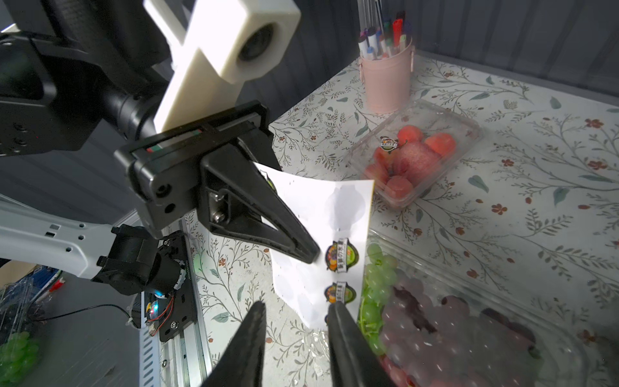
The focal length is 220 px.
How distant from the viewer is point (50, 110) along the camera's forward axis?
137 mm

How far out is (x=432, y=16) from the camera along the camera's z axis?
1.735ft

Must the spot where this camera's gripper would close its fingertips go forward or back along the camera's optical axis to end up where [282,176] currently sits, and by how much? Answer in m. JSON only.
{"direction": "forward", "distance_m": 0.021}

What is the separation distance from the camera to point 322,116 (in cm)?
55.9

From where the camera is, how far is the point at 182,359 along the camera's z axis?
353 mm

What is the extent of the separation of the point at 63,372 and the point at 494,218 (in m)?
0.790

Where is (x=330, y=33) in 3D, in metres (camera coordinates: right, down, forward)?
(0.090, -0.431, 0.639)

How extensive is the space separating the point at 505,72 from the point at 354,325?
1.928ft

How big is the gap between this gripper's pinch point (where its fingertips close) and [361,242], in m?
0.041

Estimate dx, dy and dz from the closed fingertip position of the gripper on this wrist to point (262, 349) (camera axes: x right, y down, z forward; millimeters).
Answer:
(-14, 3, -17)

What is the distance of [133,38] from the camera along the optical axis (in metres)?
0.126

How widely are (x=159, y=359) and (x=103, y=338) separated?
0.162 meters

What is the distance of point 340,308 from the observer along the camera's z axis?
0.087 metres

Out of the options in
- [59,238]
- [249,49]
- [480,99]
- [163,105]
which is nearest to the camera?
[249,49]

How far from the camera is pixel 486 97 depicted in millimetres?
415

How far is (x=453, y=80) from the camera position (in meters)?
0.469

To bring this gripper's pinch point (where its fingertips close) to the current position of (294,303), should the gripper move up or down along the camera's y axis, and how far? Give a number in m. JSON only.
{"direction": "down", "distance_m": 0.027}

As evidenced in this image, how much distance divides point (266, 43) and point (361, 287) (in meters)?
0.115

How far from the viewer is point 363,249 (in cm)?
10.6

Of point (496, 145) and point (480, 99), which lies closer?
point (496, 145)

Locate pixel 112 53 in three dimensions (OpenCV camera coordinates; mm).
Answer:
(-105, -71, 121)

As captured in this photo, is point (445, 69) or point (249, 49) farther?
point (445, 69)

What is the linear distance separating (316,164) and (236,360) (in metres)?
0.428

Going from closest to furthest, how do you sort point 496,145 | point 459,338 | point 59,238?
1. point 459,338
2. point 59,238
3. point 496,145

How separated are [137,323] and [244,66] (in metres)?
0.523

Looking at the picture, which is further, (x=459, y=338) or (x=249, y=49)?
(x=459, y=338)

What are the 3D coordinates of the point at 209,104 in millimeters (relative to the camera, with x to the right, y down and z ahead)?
(-53, -47, 128)
